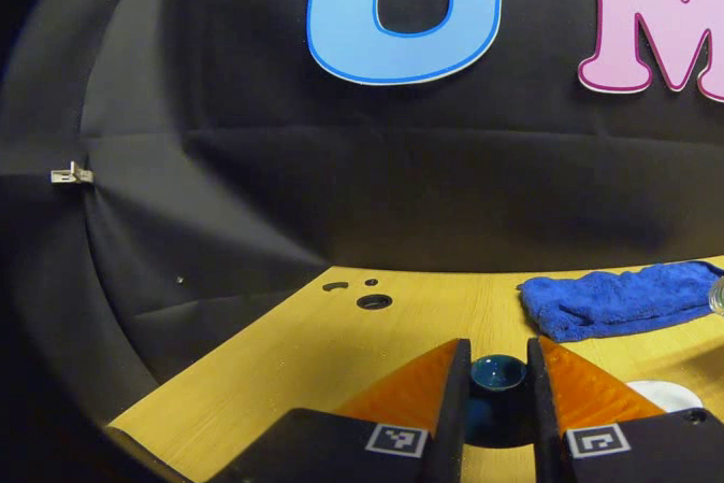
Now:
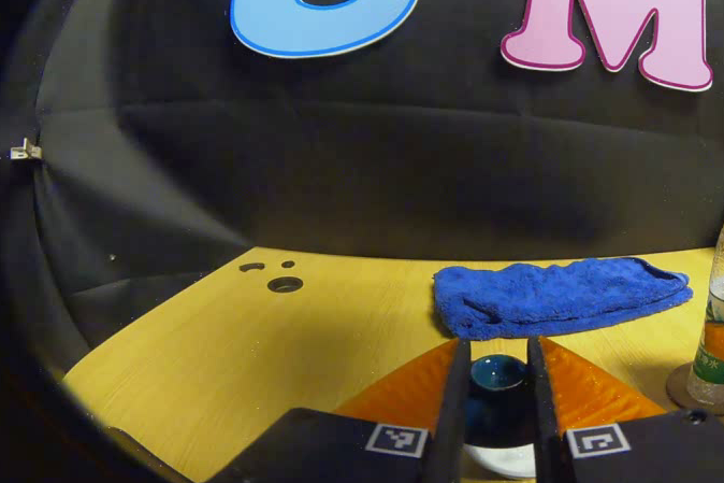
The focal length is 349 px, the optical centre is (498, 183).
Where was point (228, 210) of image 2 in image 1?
[306, 231]
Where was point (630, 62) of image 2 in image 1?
[690, 81]
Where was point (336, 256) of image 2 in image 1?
[418, 273]
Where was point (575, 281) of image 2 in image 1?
[650, 284]
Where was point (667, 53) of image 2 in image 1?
[722, 70]
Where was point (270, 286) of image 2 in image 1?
[358, 304]
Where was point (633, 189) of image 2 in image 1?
[696, 199]
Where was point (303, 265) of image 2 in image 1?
[387, 282]
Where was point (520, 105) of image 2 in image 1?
[597, 126]
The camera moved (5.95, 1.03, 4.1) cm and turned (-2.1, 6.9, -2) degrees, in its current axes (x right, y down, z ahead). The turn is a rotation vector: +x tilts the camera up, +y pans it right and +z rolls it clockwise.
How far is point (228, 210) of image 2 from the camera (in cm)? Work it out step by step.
Match in image 1: (306, 231)
Lens distortion: too large to triangulate
Depth ≈ 47.8 cm
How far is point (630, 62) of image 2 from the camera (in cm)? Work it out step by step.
Match in image 1: (690, 81)
Lens distortion: too large to triangulate
Depth ≈ 45.9 cm
